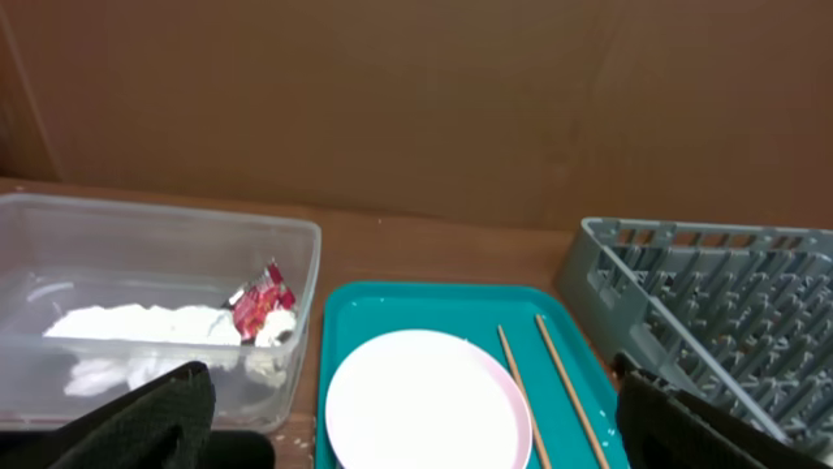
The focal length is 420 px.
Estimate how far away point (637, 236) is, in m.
0.608
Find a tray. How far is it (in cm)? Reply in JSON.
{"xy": [371, 308], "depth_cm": 50.9}
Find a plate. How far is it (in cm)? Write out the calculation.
Location: (426, 409)
Endpoints: (327, 399), (523, 399)
Size in the image = 523 - 327 = 196 px
Real size: about 18.5 cm
Distance = focal length * real size / size in the image = 420 * 18.5 / 196 = 39.6 cm
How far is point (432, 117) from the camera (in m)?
0.631
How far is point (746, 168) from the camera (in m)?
0.721
